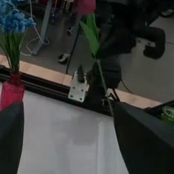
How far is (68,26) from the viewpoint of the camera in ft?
13.01

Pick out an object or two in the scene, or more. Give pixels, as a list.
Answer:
- red-pink bud (87, 1)

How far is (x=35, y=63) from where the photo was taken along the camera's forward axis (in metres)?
2.73

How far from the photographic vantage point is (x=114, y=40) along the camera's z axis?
496 millimetres

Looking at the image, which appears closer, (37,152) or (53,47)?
(37,152)

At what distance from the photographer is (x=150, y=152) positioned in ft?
0.27

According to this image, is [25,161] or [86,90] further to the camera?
[86,90]

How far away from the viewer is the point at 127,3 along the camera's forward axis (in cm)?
47.1

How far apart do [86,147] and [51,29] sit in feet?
11.41

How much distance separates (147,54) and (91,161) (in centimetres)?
28.7

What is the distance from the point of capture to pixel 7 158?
7.6cm

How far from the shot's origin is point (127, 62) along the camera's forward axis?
3.44m

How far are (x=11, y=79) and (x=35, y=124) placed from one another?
0.14m

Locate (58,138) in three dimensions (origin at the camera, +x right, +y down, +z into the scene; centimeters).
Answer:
(-7.5, 13.5, 62.5)

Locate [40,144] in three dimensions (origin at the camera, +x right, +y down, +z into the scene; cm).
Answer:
(-11.5, 14.3, 58.8)

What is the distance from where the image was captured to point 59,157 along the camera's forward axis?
0.57 metres

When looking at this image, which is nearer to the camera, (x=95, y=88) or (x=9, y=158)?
(x=9, y=158)

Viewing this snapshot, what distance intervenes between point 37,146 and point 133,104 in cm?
39.9
